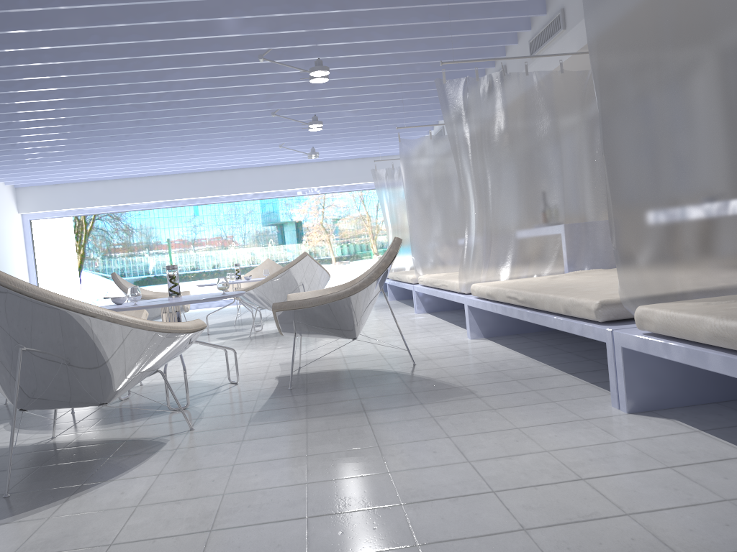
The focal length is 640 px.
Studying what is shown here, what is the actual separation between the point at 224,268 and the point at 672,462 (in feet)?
39.7

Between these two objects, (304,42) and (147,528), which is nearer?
(147,528)

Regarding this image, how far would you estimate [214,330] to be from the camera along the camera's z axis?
23.3ft

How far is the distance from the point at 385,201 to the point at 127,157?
3.97 metres

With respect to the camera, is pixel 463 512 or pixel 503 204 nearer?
pixel 463 512

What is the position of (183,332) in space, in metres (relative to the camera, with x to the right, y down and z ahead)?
(-0.72, 0.22, 2.48)

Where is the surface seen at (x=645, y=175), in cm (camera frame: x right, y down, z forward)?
(103, -37, 238)

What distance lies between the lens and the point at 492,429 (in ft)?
7.51

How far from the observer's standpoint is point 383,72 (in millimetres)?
6415

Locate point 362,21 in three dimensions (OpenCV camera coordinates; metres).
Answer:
(-0.05, -2.00, 4.99)

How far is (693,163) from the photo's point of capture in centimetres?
237

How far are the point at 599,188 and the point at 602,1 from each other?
8.23 feet

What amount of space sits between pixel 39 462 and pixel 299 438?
1011 millimetres

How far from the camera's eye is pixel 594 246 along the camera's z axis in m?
4.68

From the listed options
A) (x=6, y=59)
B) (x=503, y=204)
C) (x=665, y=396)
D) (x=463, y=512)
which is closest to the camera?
(x=463, y=512)

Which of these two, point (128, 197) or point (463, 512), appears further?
point (128, 197)

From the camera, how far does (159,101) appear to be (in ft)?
21.5

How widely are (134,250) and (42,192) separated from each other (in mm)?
2306

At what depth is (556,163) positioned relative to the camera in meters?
4.58

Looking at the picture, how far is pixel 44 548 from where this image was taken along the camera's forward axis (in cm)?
164

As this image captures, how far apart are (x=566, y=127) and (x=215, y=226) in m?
9.75

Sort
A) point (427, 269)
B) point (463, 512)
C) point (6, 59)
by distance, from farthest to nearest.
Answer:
point (427, 269)
point (6, 59)
point (463, 512)

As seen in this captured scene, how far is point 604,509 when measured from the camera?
5.05ft
